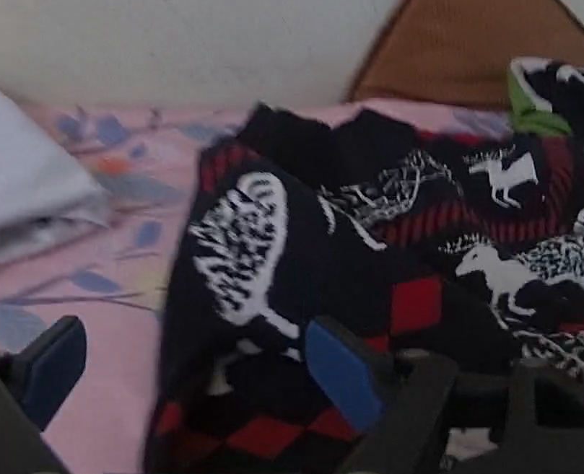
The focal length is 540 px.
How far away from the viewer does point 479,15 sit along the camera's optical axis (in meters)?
0.479

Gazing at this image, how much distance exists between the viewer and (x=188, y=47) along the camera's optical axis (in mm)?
429

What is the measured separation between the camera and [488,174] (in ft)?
1.252

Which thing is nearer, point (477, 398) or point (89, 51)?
point (477, 398)

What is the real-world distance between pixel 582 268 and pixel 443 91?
0.268 metres

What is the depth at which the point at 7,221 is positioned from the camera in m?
0.246

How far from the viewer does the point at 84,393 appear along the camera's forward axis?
0.203 metres

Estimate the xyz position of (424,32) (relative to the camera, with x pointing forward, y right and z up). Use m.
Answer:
(0.476, 0.132, 0.191)

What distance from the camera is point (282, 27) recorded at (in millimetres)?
446

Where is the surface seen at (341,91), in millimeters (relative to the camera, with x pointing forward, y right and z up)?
(505, 51, 139)

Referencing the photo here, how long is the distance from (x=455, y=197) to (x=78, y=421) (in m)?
0.265

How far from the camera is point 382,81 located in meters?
0.497

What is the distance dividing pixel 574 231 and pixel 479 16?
0.836 ft

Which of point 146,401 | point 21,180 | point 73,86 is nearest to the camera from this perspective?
point 146,401

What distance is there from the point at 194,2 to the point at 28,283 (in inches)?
10.93

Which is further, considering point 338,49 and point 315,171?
point 338,49

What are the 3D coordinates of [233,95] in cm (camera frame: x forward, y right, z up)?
(47.0, -5.1, 12.8)

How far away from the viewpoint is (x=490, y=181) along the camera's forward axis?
37.4cm

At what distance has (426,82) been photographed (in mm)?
505

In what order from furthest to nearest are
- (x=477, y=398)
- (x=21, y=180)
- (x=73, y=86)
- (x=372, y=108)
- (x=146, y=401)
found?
(x=372, y=108) > (x=73, y=86) > (x=21, y=180) > (x=146, y=401) > (x=477, y=398)

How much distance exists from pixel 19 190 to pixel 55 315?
81 mm

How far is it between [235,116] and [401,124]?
0.146m

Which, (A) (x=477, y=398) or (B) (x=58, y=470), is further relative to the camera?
(A) (x=477, y=398)
